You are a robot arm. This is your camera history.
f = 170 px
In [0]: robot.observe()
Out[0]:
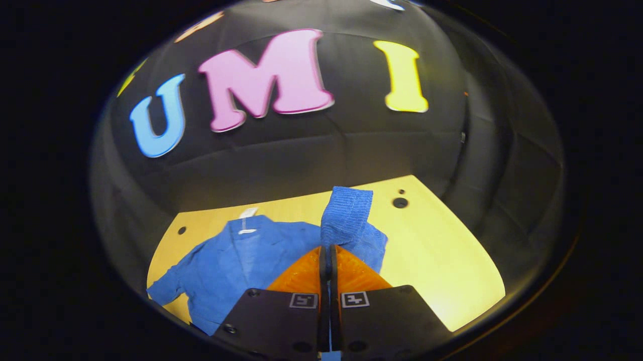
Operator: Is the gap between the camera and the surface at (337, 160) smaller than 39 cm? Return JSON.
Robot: {"answer": false}
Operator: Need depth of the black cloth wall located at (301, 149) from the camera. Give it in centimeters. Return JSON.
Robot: {"answer_cm": 48.6}
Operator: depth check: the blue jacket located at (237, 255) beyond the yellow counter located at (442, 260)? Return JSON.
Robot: {"answer": true}
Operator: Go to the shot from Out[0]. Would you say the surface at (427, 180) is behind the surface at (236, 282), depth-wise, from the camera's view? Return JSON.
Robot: {"answer": true}
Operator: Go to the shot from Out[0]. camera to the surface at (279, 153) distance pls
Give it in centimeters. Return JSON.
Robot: {"answer_cm": 48.4}
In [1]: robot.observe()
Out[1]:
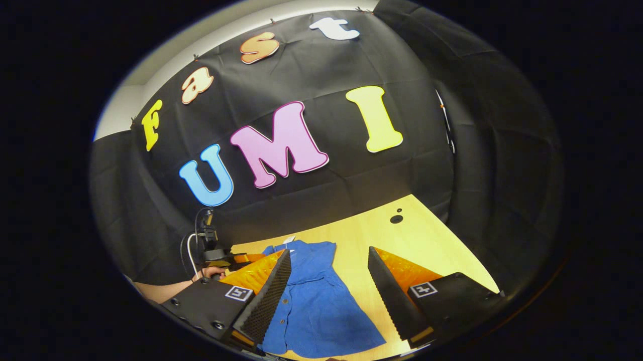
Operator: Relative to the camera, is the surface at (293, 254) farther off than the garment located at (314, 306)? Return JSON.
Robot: {"answer": true}
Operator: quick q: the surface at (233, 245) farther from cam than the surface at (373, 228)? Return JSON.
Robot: {"answer": true}
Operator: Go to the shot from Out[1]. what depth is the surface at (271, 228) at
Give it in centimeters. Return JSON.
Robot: {"answer_cm": 81.5}
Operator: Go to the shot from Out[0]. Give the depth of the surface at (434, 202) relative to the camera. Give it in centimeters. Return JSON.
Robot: {"answer_cm": 43.4}
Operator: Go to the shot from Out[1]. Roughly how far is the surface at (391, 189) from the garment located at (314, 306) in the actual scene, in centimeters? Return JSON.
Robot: {"answer_cm": 62.6}
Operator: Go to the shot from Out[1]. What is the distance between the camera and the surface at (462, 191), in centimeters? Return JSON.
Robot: {"answer_cm": 60.6}
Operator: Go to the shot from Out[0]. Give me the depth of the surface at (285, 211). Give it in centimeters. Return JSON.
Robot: {"answer_cm": 53.2}
